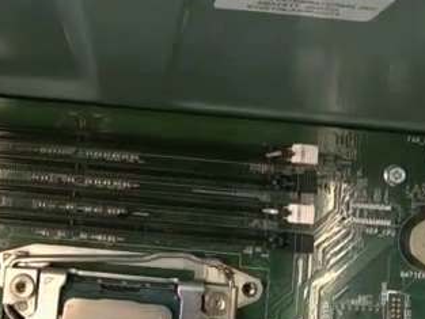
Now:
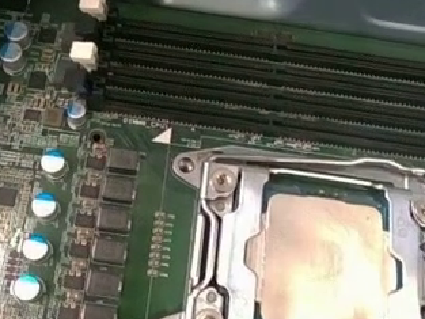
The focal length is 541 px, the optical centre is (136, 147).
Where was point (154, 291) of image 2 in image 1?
out of view
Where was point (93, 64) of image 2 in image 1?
out of view
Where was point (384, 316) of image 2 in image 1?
out of view
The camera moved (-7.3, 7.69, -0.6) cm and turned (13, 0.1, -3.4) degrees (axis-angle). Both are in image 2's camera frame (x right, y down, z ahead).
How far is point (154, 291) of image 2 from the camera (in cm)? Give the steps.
Same point in image 1: out of view, so can't triangulate
Depth by eye ≈ 17.4 cm
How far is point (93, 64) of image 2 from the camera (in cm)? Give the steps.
Same point in image 1: out of view, so can't triangulate
Depth by eye ≈ 18.3 cm
